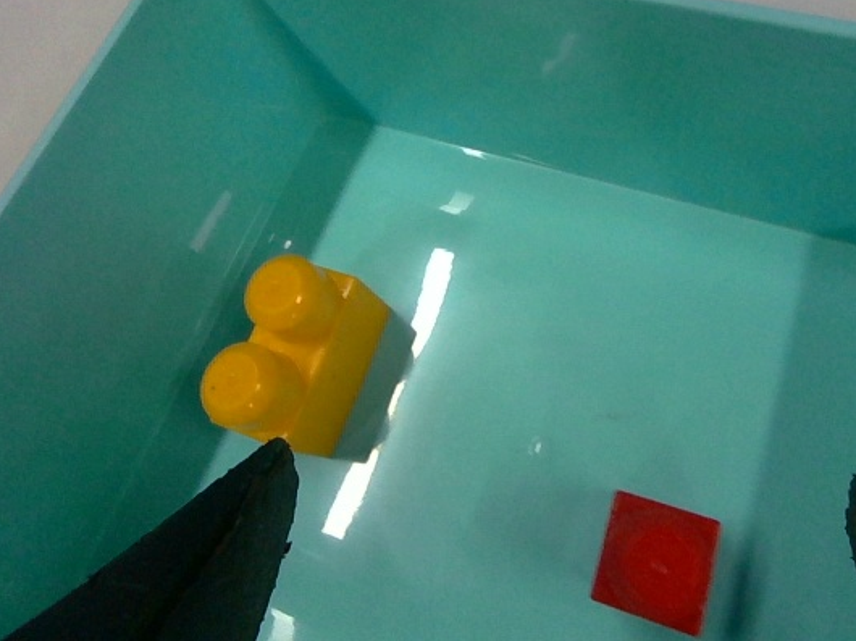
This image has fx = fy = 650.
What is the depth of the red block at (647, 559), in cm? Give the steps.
Actual size: about 2.9 cm
Opposite edges: (603, 546), (711, 579)
Size in the image = sqrt((711 - 603)^2 + (579 - 546)^2) = 113 px
Distance from the camera = focal length * actual size / size in the image = 650 * 2.9 / 113 = 16.7 cm
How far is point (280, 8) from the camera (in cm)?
21.4
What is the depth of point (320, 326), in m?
0.205
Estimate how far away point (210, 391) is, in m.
0.192
